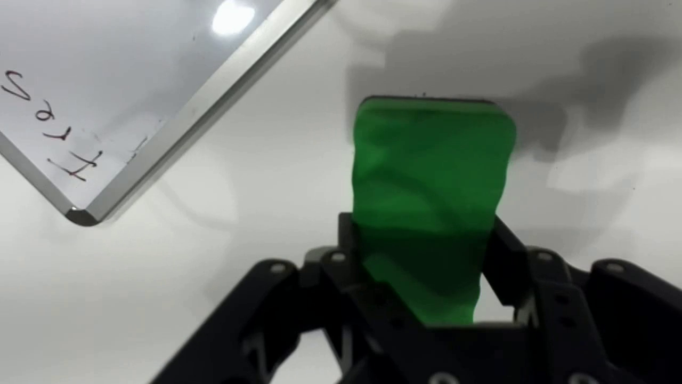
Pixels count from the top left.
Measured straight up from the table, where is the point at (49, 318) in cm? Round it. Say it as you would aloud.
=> zero centimetres
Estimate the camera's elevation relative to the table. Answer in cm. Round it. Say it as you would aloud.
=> twenty-three centimetres
